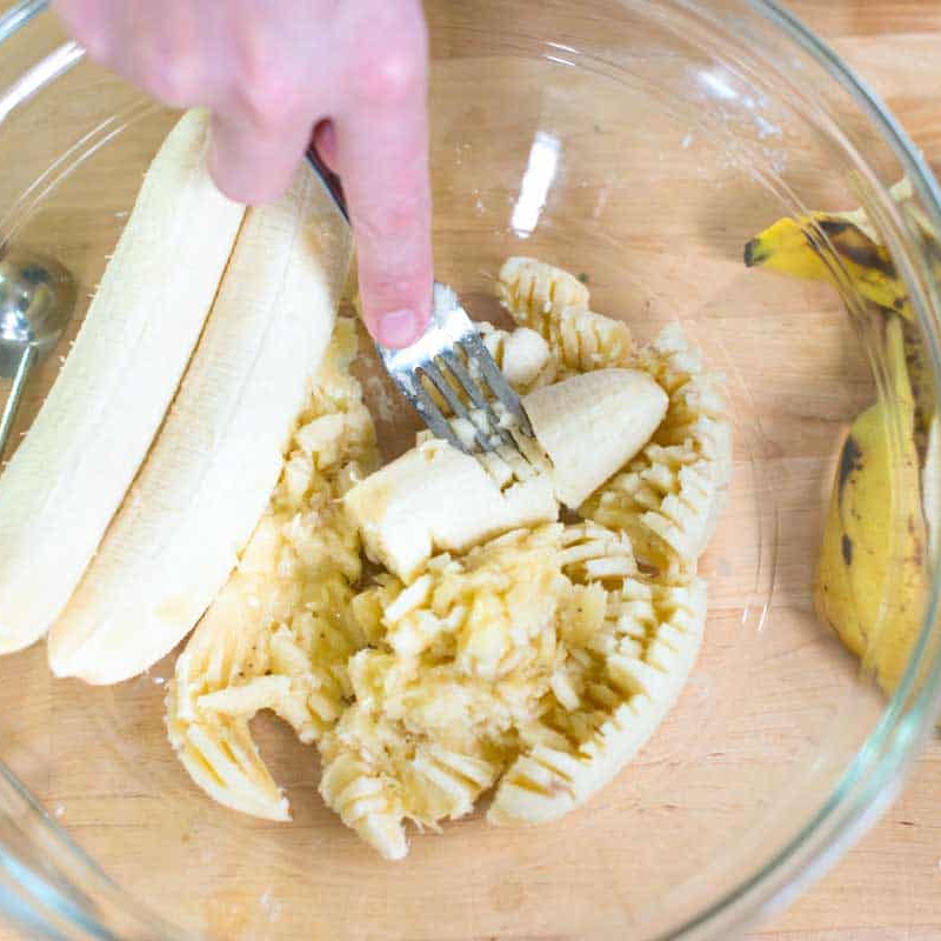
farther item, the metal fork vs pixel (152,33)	the metal fork
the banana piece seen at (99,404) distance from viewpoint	387 millimetres
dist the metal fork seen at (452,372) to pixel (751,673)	123 millimetres
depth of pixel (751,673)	421 millimetres
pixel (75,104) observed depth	434 millimetres
